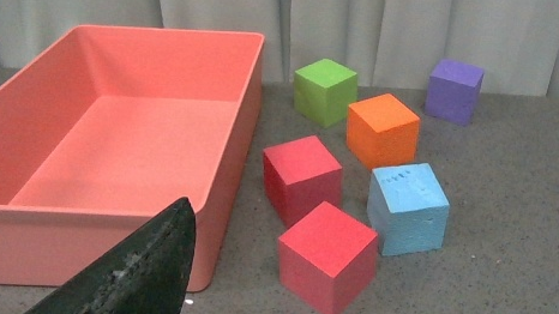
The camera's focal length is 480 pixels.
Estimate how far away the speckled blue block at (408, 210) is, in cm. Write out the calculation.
Real size ≈ 8.2 cm
Edge pixels: (402, 165), (414, 252)
Size in the image = sqrt((414 - 402)^2 + (252 - 165)^2) = 88 px
Depth = focal length * real size / size in the image = 480 * 8.2 / 88 = 44.7 cm
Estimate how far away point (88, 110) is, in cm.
62.5
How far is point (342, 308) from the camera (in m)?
0.394
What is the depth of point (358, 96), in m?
0.692
